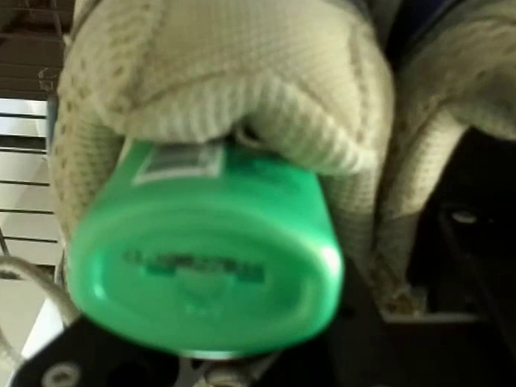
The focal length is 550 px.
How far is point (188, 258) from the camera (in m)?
0.08
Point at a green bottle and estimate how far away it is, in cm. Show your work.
Pixel: (205, 257)
Edges: (205, 144), (205, 357)
Size in pixels = 357 - 144 = 213 px
Physical size ≈ 3.3 cm
Depth = focal length · physical size / size in pixels = 550 · 3.3 / 213 = 8.5 cm
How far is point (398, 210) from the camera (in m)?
0.12
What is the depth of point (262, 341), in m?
0.08
